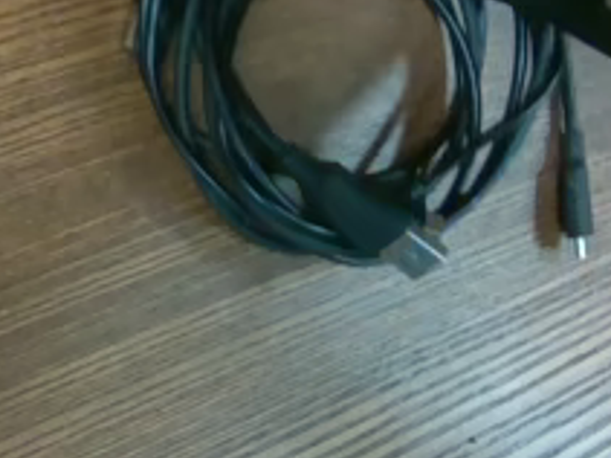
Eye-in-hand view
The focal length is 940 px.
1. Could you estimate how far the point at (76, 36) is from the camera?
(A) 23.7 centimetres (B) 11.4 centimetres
(A) 23.7 centimetres
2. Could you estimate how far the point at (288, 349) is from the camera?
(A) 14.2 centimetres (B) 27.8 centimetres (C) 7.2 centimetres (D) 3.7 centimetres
(B) 27.8 centimetres
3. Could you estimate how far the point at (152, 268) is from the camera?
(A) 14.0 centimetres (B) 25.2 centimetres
(B) 25.2 centimetres
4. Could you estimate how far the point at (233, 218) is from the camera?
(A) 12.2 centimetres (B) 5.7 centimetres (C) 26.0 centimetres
(C) 26.0 centimetres
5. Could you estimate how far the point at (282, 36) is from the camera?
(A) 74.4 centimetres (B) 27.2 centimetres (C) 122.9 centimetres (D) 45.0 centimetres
(B) 27.2 centimetres
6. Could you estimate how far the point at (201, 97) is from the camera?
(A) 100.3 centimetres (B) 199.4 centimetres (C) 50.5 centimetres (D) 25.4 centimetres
(D) 25.4 centimetres
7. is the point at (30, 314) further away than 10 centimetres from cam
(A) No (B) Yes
(B) Yes
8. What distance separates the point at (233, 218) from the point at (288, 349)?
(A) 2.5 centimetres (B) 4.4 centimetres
(B) 4.4 centimetres
